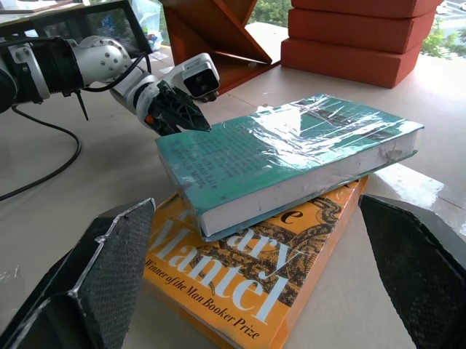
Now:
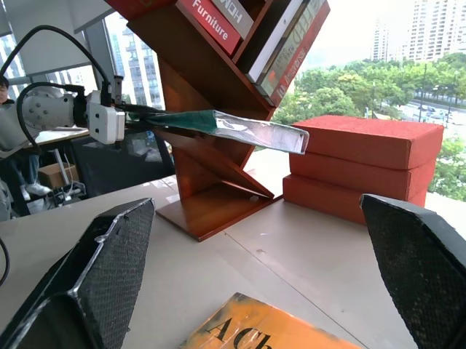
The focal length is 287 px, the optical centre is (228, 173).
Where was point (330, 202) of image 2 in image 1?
[328, 62]
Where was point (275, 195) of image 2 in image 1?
[273, 61]
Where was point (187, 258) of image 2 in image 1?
hidden
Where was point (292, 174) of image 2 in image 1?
[290, 38]
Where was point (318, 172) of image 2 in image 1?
[318, 32]
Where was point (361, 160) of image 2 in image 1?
[365, 13]
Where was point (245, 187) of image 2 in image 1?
[242, 54]
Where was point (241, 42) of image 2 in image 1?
out of view
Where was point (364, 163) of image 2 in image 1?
[367, 17]
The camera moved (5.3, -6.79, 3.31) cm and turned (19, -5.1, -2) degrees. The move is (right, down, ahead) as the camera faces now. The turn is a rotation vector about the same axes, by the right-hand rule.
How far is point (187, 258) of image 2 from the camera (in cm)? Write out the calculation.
Match in image 1: hidden, so can't triangulate
Depth by eye ≈ 43.0 cm
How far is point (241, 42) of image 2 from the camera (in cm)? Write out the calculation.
Match in image 1: out of view, so can't triangulate
Depth by eye ≈ 44.2 cm
